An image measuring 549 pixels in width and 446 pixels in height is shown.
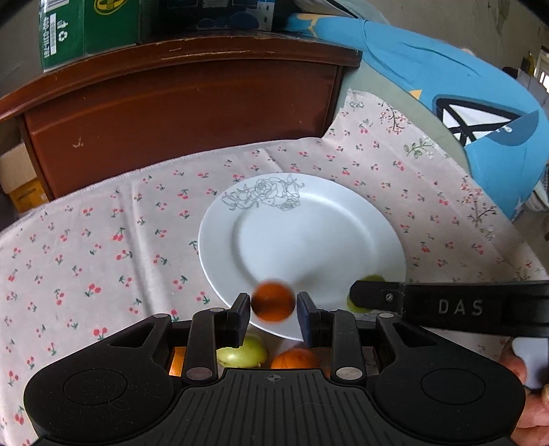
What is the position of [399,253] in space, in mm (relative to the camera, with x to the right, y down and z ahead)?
(131, 17, 246)

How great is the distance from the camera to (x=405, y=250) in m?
0.270

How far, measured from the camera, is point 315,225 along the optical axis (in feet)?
0.889

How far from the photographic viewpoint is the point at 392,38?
248 millimetres

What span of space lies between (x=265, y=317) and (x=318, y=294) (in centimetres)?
8.2

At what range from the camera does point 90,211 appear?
24.7 centimetres

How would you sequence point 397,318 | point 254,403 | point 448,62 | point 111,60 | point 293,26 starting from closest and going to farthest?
point 254,403, point 397,318, point 111,60, point 448,62, point 293,26

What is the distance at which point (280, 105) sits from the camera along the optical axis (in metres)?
0.336

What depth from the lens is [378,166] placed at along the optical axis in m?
0.349

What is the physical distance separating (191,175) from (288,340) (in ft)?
0.747

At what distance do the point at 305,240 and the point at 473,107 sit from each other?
10.04 inches

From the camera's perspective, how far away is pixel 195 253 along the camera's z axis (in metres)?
0.232

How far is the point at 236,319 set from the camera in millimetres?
108

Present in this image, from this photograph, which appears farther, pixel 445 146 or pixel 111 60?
pixel 445 146

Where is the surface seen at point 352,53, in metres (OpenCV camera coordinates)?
(0.115, -0.274, 0.298)

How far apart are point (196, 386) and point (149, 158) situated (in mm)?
313

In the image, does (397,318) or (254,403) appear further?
(397,318)

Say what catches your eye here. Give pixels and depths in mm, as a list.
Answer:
- green fruit (242, 353): 158 mm
- cherry-print cloth (102, 240): 225 mm
- white plate (308, 233): 262 mm
- brown wooden cabinet (171, 113): 266 mm
- small orange fruit (273, 302): 144 mm
